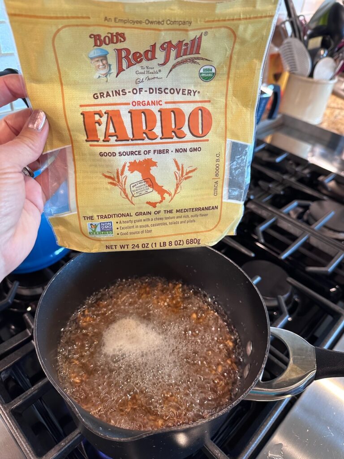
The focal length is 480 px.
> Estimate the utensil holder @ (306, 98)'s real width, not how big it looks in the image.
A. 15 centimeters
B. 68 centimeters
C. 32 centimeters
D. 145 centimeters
A
